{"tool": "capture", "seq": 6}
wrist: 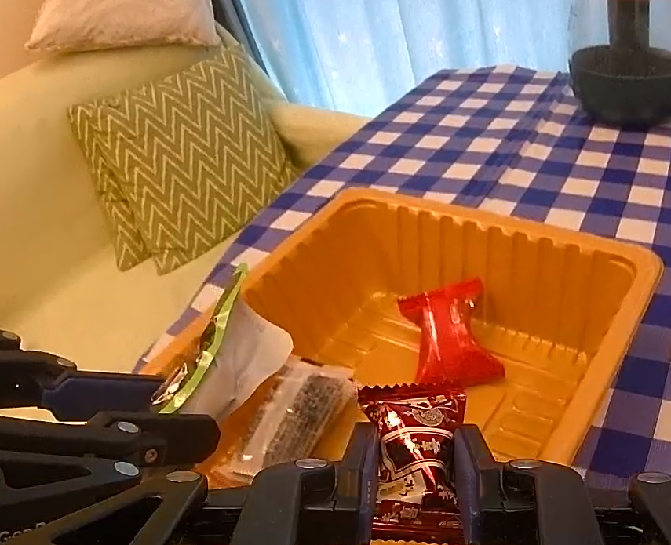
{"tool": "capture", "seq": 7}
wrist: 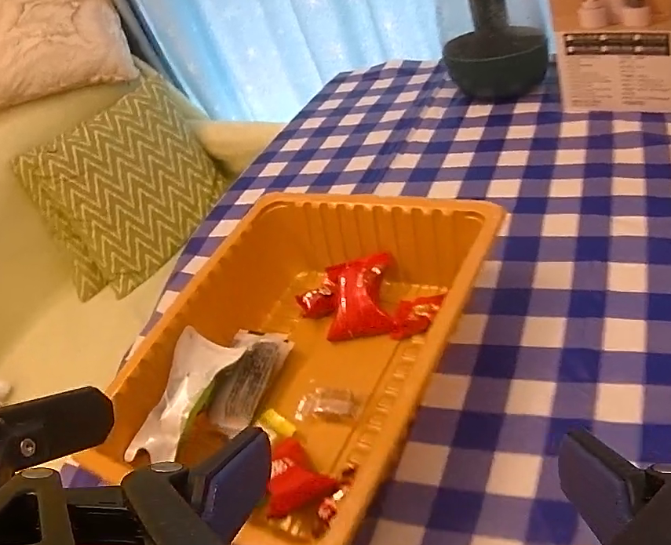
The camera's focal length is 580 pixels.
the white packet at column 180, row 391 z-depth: 0.387 meters
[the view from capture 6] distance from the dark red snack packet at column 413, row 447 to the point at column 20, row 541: 0.094 meters
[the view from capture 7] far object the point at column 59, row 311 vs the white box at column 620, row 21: the point at column 59, row 311
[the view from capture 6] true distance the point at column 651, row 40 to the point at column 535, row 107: 0.152 meters
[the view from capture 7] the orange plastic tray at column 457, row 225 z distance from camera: 0.407 meters
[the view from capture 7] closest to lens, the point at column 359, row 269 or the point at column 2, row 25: the point at column 359, row 269
